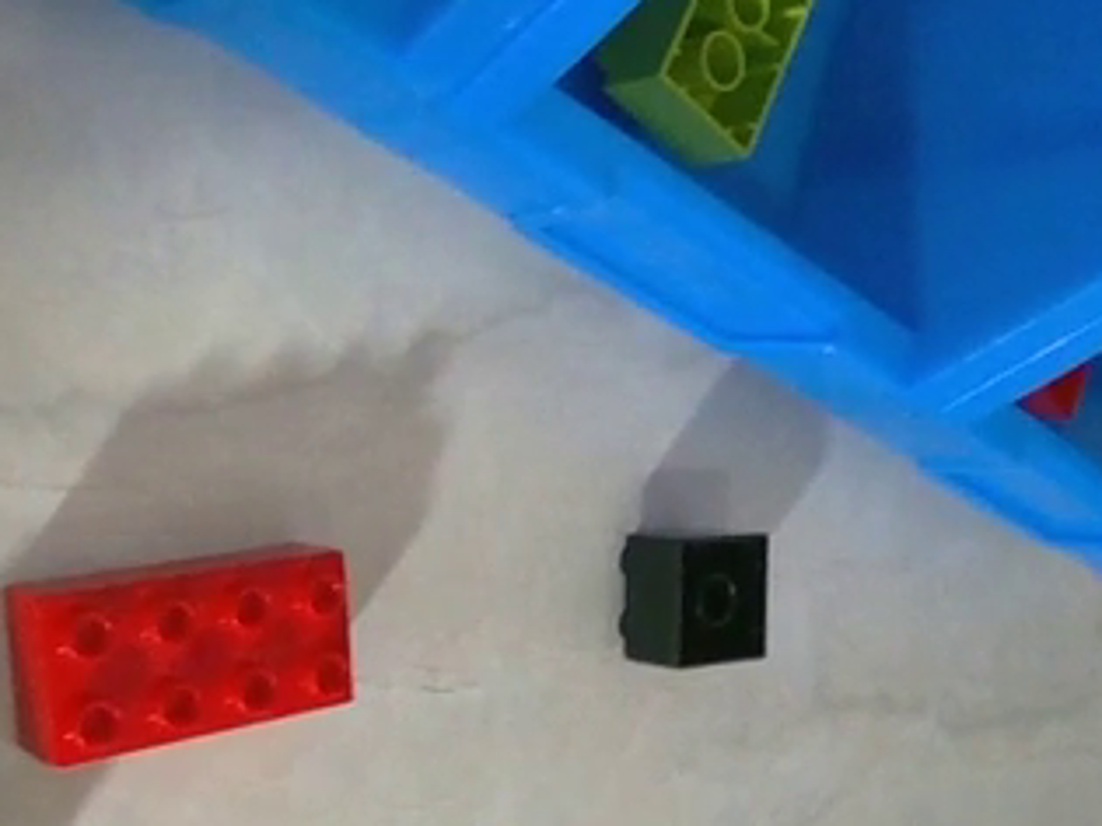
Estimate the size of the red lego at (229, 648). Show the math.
True span ≈ 6.5 cm
Opposite edges: (15, 680), (347, 632)
Apparent span = √((347 − 15)² + (680 − 632)²) = 335 px
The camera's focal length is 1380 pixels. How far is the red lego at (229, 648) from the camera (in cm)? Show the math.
Distance from the camera = focal length × true span ÷ apparent span = 1380 × 6.5 ÷ 335 = 26.8 cm
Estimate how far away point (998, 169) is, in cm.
32.3
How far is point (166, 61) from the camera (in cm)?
26.9
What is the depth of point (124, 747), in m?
0.25
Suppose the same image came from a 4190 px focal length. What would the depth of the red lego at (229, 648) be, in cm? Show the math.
Distance from the camera = focal length × true span ÷ apparent span = 4190 × 6.5 ÷ 335 = 81.3 cm
